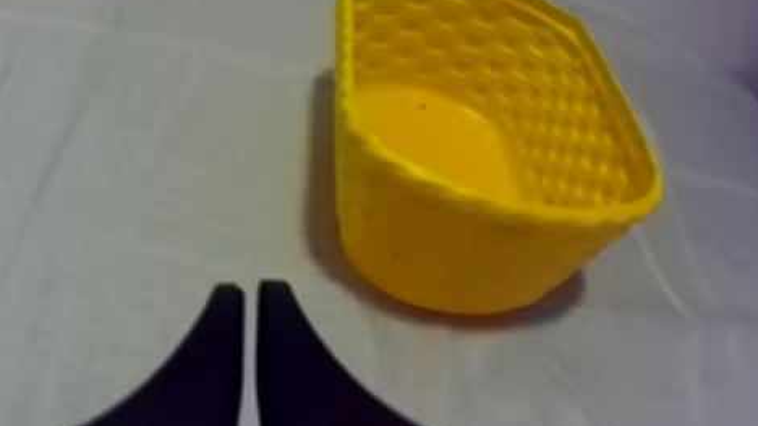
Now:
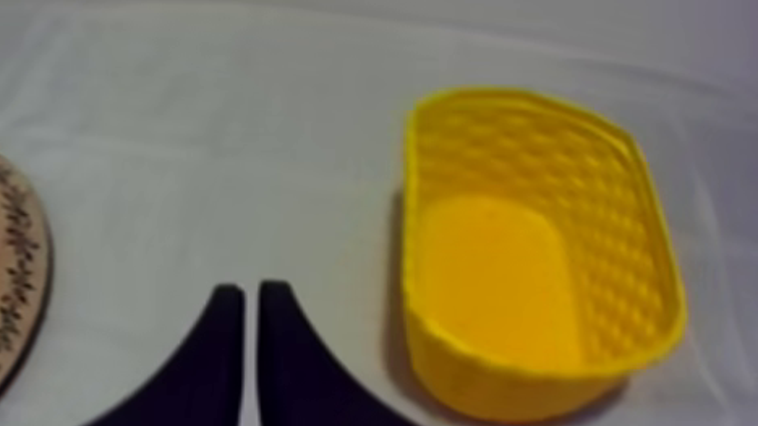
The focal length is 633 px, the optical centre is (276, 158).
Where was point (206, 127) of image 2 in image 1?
[112, 3]
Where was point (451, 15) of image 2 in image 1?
out of view
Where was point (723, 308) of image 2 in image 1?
[674, 227]
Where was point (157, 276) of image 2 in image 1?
[44, 136]
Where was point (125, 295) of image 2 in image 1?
[5, 153]
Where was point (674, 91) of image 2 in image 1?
[604, 32]
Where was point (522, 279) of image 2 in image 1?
[460, 170]
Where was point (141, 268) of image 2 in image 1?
[27, 127]
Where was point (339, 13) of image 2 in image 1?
out of view
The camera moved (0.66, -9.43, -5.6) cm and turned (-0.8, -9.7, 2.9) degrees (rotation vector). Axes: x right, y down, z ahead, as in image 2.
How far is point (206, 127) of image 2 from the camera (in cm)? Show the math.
Same point in image 1: (112, 3)
Lens distortion: too large to triangulate
Estimated depth ≈ 53.0 cm
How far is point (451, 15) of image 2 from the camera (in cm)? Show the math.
Same point in image 1: out of view, so can't triangulate
Estimated depth ≈ 64.1 cm
